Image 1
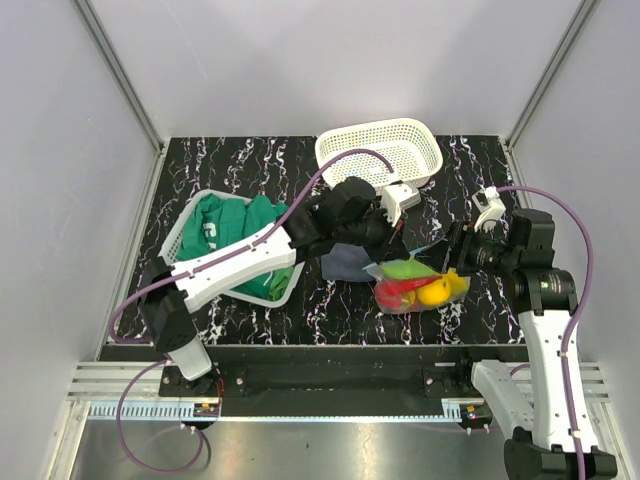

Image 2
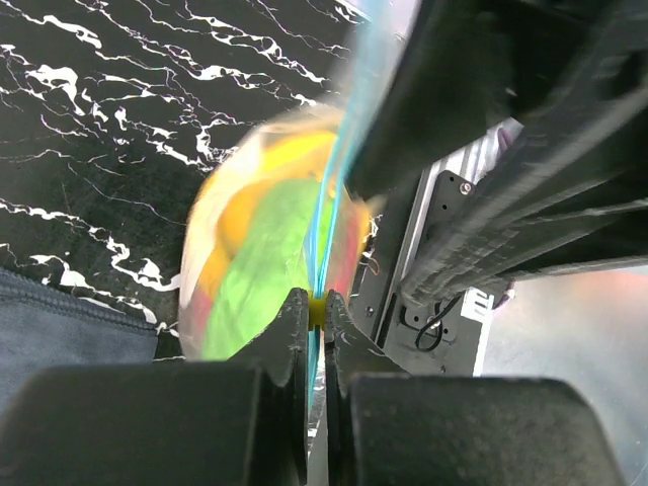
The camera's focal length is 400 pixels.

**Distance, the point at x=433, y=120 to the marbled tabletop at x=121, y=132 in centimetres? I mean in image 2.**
32.8 centimetres

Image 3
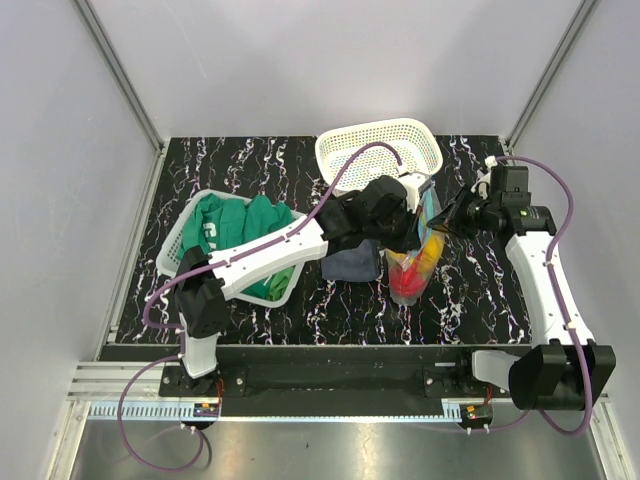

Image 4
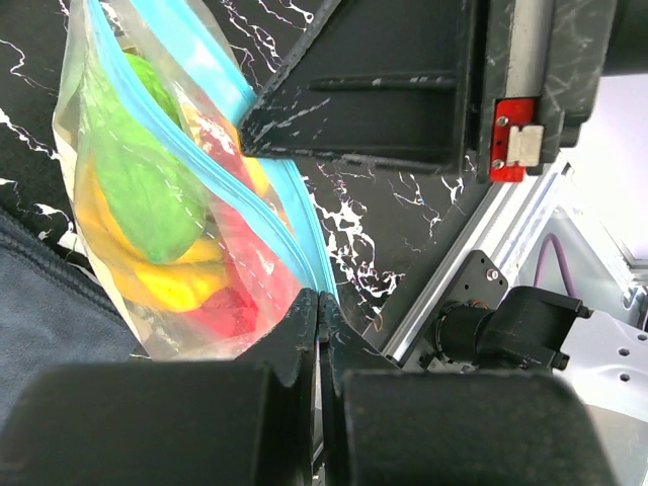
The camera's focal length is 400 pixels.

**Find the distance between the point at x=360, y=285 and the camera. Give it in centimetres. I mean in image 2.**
Roughly 43.0 centimetres.

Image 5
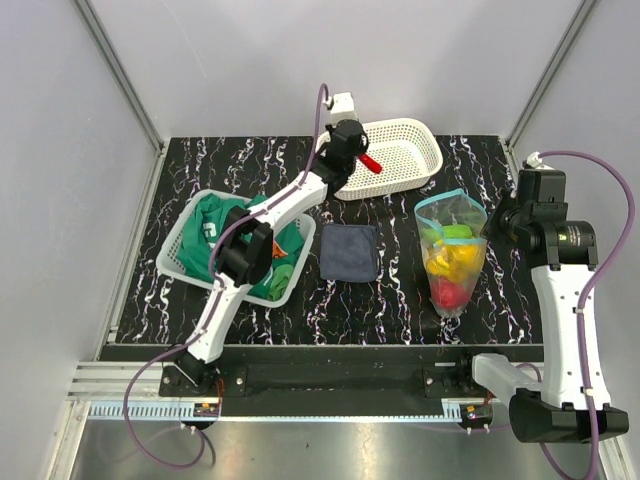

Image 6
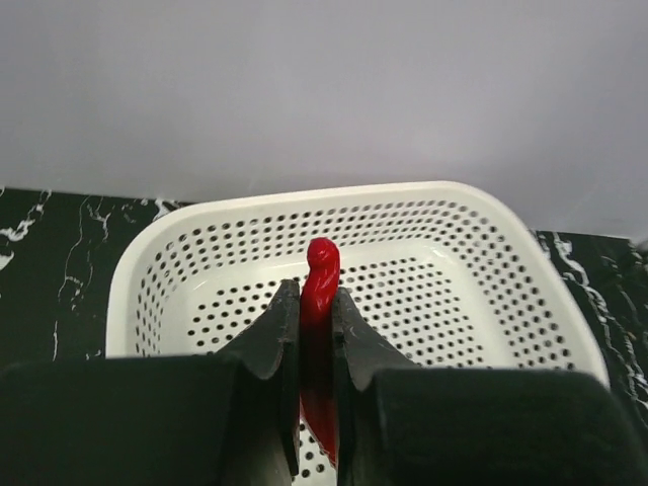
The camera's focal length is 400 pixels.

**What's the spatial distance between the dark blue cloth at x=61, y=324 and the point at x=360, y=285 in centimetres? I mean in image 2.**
It comes to 27.5 centimetres.

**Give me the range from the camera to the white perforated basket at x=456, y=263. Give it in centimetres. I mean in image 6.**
Roughly 42.3 centimetres from the viewpoint.

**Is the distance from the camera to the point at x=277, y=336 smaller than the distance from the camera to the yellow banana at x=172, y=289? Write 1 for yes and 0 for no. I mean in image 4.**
1

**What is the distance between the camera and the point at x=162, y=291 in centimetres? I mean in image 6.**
Estimated at 31.3 centimetres.

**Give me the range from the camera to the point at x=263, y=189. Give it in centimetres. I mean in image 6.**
Around 39.8 centimetres.

